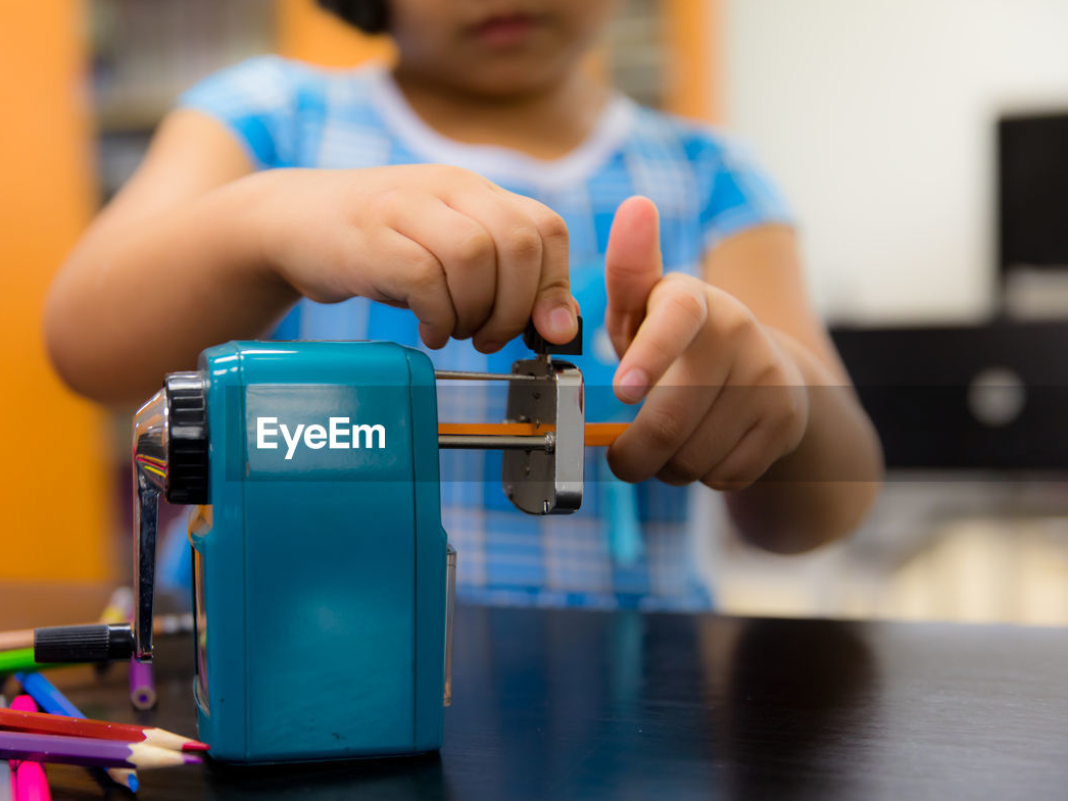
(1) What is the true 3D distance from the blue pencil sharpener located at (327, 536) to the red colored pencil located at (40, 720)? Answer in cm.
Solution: 8.8 centimeters
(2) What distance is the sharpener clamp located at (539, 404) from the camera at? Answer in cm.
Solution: 46.1 centimeters
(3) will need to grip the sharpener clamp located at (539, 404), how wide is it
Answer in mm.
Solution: 39 millimeters
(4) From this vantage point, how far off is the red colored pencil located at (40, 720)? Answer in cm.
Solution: 43.6 centimeters
